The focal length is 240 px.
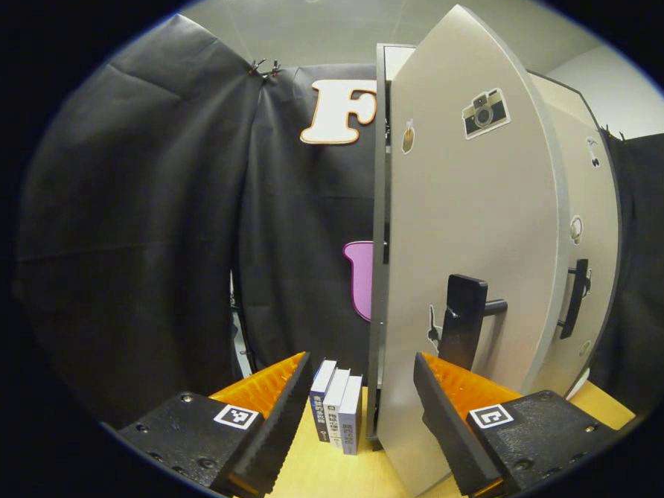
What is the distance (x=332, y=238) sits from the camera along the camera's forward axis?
2.334ft

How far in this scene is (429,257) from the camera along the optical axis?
8.46 inches

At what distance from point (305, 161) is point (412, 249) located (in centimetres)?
55.9

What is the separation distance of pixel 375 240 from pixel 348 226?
379mm

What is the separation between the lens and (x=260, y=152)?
0.677 meters

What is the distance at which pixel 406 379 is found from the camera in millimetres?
245

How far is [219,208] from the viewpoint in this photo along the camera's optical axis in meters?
0.575

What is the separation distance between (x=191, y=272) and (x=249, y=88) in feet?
2.261

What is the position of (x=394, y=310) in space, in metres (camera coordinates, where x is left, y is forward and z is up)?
(-0.081, 0.295, -0.093)

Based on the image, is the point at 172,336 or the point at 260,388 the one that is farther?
the point at 172,336

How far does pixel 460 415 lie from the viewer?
0.201ft

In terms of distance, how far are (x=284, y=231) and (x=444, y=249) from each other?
0.579 meters

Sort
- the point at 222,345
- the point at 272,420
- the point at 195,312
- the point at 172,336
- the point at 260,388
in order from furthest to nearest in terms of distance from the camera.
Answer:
the point at 222,345 > the point at 195,312 > the point at 172,336 > the point at 260,388 > the point at 272,420

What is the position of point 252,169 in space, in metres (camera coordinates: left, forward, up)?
(0.250, 0.669, 0.275)

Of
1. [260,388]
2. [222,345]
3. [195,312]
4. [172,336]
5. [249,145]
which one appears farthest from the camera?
[249,145]

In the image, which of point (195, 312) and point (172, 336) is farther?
point (195, 312)

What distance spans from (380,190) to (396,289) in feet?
0.505

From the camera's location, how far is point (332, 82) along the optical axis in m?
0.631

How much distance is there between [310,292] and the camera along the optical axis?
0.732m

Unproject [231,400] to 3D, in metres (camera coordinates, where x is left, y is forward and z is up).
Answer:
(0.048, 0.079, -0.076)

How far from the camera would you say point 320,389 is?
42.7 centimetres

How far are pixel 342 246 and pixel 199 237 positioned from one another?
40.1 cm

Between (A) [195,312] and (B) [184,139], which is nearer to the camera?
(B) [184,139]
